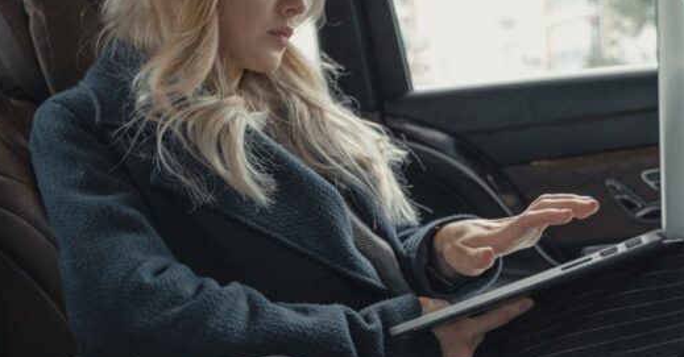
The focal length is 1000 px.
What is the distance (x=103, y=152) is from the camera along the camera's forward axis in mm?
1220

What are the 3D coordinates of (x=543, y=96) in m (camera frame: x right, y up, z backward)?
(0.41, 0.17, -2.03)

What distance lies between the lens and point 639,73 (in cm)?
199

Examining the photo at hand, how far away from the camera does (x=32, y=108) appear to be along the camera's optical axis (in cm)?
146

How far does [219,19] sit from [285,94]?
0.19 meters

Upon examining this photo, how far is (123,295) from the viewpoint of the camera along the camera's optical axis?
1019 millimetres

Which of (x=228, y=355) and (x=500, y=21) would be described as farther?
(x=500, y=21)

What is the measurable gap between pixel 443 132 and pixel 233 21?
0.77m

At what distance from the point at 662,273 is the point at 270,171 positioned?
1.66 feet

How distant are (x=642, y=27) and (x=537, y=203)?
101 centimetres

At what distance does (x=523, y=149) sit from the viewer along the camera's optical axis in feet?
6.65

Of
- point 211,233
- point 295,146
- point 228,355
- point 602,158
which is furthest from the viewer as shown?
point 602,158

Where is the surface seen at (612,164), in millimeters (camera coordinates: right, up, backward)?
(533, 28, -1972)

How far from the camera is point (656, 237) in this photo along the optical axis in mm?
1057

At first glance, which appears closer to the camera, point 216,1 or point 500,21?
point 216,1

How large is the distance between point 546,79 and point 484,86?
127mm

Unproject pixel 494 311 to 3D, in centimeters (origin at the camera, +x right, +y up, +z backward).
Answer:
(18, -16, -117)

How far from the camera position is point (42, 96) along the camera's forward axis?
58.8 inches

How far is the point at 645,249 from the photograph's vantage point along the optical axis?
1.04 m

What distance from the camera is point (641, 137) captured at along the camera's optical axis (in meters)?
1.97

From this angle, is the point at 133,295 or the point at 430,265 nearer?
the point at 133,295

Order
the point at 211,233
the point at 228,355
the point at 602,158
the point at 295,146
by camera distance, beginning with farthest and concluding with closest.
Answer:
the point at 602,158
the point at 295,146
the point at 211,233
the point at 228,355

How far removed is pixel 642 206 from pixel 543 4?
1.97ft
